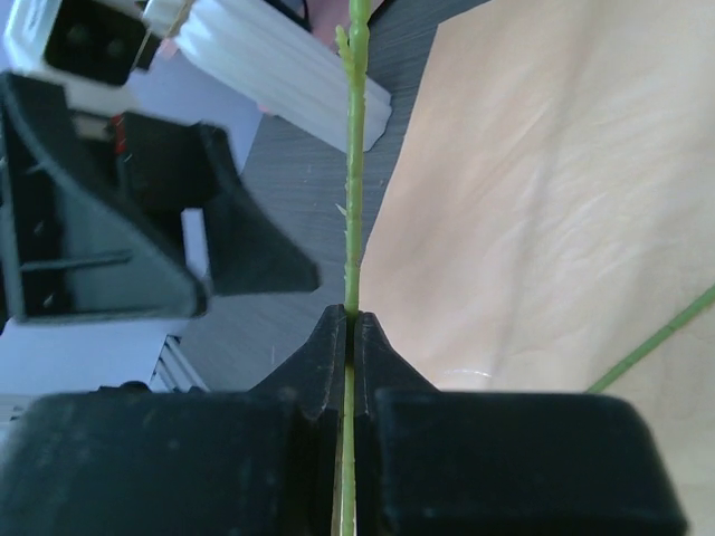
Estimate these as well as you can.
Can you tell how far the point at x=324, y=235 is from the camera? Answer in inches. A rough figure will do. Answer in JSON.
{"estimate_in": 20}
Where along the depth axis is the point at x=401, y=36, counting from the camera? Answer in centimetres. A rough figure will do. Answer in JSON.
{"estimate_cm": 49}
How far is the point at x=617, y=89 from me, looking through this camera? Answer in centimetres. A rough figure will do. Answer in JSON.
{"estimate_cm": 27}
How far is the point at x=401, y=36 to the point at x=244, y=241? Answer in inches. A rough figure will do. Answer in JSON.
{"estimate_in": 15}
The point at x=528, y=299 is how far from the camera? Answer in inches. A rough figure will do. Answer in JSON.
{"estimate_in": 11}
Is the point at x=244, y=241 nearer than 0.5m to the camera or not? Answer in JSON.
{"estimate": true}
